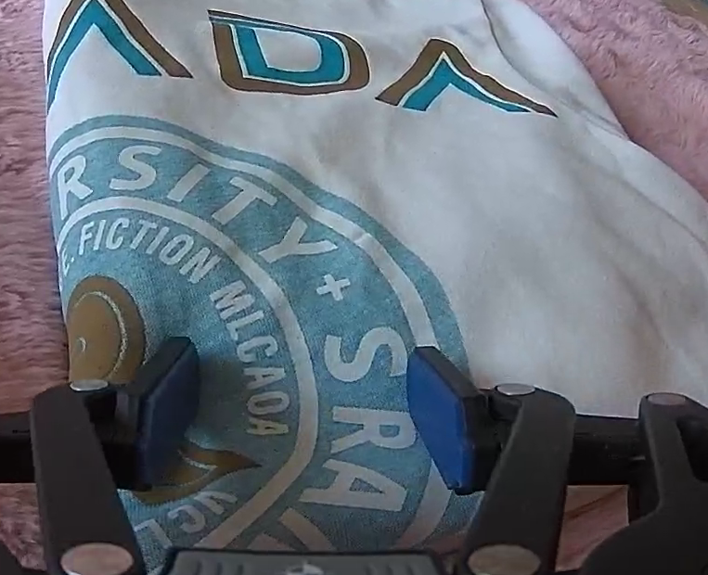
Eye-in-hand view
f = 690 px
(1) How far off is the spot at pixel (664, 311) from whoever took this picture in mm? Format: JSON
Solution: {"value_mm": 199}
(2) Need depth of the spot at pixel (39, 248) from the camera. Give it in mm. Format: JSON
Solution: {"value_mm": 197}
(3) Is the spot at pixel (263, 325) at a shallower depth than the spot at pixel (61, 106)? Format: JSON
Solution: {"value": true}
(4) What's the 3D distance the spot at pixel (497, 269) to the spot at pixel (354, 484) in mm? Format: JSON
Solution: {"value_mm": 81}
